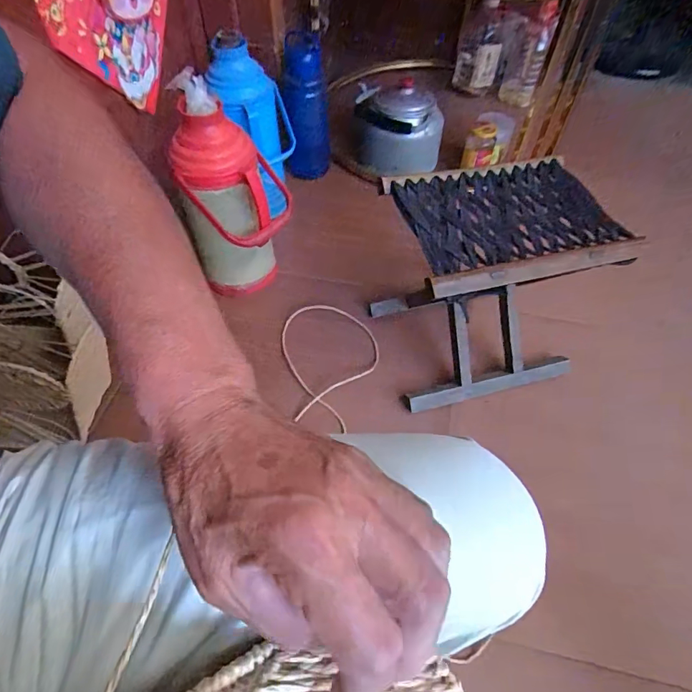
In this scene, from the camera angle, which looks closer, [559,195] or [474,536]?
[474,536]

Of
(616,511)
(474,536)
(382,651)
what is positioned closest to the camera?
(382,651)

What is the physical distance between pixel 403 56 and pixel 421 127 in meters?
0.574

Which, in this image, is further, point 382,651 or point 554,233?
point 554,233

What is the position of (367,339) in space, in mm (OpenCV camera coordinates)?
(43, -12, 928)

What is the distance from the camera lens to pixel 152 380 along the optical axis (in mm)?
215

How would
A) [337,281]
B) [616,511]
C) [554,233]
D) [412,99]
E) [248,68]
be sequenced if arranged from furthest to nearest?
1. [412,99]
2. [337,281]
3. [248,68]
4. [616,511]
5. [554,233]

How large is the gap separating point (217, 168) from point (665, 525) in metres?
0.913

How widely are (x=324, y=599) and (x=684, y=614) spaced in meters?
0.701

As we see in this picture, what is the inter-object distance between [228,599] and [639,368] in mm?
913

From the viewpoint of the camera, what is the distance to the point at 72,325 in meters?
0.708

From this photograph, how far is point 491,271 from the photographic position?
1.882 feet

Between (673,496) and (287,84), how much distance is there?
1126mm

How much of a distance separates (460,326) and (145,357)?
23.97 inches

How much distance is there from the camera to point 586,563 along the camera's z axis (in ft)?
2.149

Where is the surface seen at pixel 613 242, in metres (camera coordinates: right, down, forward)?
(0.353, -0.137, 0.597)

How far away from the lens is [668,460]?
0.768 meters

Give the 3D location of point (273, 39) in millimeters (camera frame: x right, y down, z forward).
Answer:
(-152, -642, 949)

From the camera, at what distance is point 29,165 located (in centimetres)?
24.2

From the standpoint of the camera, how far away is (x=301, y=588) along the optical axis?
0.164 metres

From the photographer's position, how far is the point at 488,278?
0.571 meters

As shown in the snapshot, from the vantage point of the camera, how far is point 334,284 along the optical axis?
992 millimetres

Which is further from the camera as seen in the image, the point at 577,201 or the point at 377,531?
the point at 577,201
